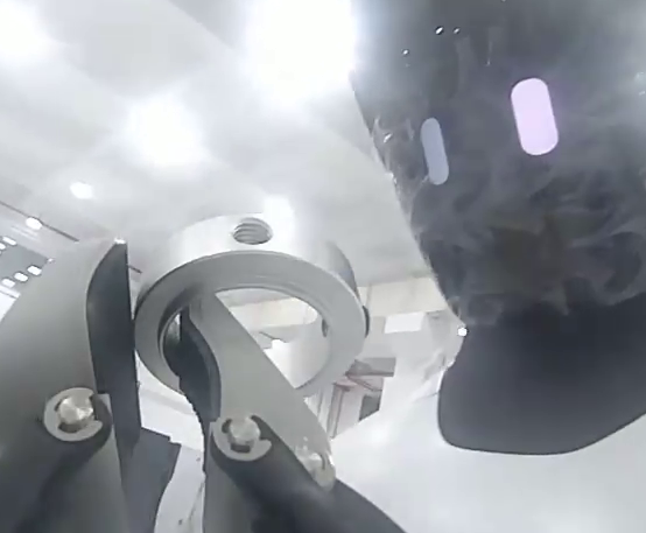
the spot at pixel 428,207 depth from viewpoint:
34.4 cm.
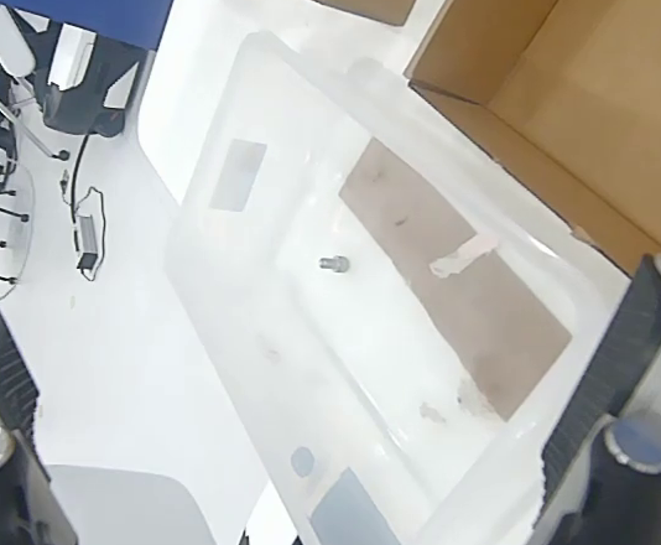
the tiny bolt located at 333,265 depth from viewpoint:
43.5 cm.
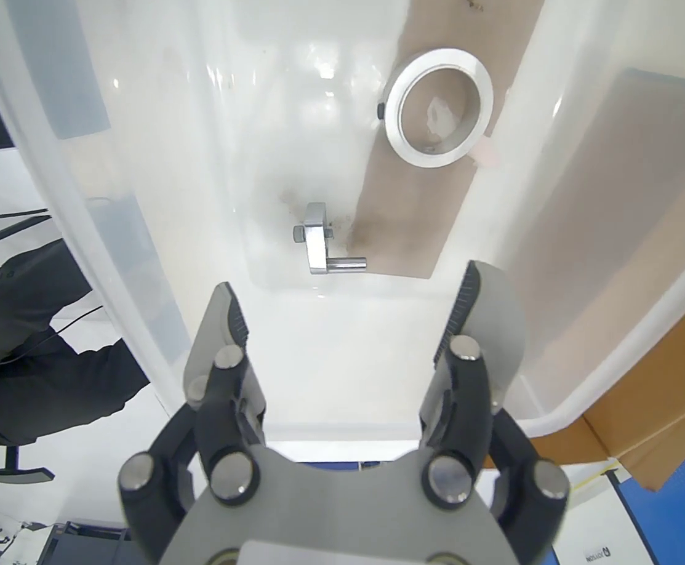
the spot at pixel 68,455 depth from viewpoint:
202.2 cm.
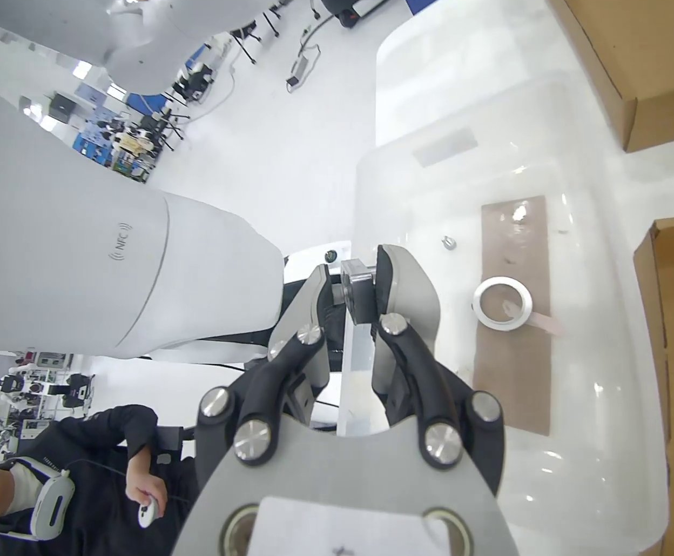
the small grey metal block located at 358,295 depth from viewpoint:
11.8 cm.
